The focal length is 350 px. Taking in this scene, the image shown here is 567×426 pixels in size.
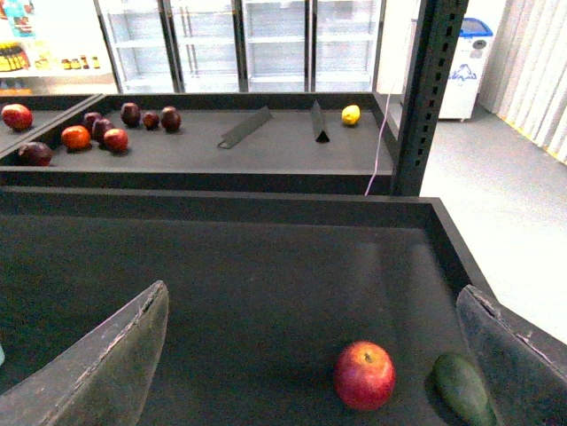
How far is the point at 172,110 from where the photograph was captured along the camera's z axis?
1.318m

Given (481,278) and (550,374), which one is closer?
(550,374)

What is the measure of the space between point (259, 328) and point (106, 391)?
53.1cm

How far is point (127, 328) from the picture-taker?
0.078 m

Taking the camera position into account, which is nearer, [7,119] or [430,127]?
[430,127]

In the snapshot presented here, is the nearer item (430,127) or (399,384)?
(399,384)

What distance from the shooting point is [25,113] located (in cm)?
139.2

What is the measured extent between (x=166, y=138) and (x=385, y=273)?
952 millimetres

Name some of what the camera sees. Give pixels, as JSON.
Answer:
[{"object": "elongated dark green fruit", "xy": [462, 389]}]

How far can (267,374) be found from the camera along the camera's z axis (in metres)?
0.511

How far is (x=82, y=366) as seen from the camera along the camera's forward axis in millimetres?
67

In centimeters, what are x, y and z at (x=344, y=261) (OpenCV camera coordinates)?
(12.3, 8.9, 71.7)

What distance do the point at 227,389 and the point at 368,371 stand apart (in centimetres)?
19.8

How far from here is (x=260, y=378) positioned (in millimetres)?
506

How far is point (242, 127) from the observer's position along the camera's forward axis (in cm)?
130.3

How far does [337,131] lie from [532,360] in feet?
4.210

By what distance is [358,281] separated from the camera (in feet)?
2.194

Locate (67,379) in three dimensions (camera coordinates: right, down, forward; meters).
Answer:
(-0.039, 0.030, 0.064)
